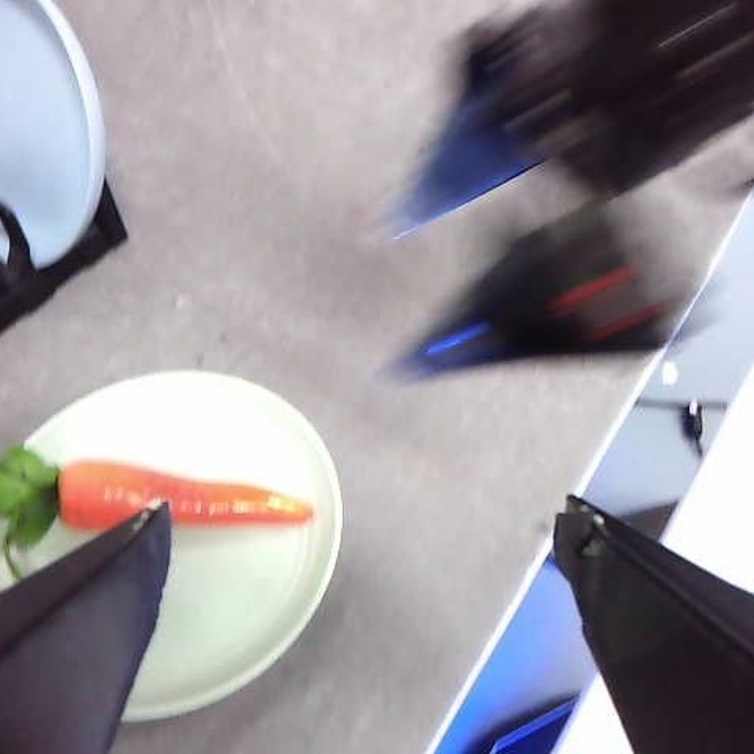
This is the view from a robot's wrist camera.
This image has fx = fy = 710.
### Is the gripper located right or left of the carrot near (x=101, y=494) in the camera view?
right

### Assuming the camera doesn't move, which way should the plate near (x=245, y=585) be pushed sideways so it sits in the horizontal centre of the image?
right

